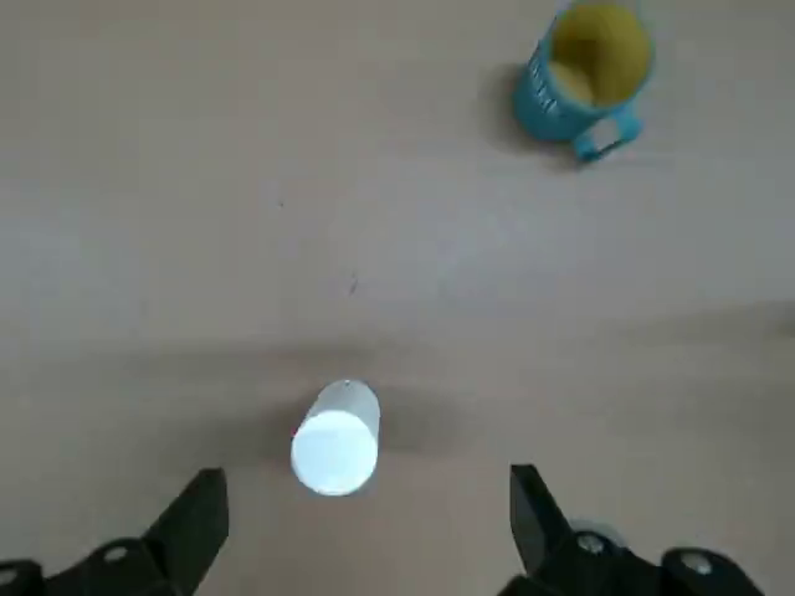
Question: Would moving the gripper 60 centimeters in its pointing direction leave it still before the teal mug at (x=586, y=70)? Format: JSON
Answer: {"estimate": false}

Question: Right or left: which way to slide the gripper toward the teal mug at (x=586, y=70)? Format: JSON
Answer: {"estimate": "right"}

